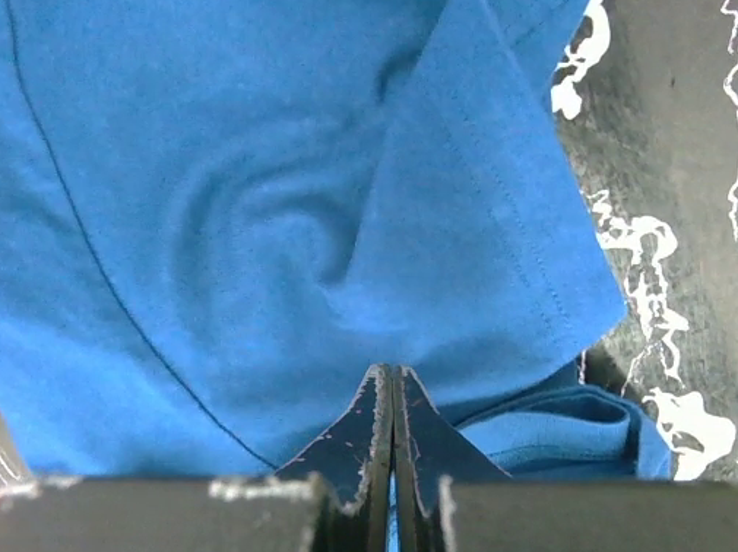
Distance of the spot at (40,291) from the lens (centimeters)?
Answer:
About 18.7 centimeters from the camera.
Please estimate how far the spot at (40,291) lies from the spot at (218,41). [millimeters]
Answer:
Somewhere around 97 millimeters.
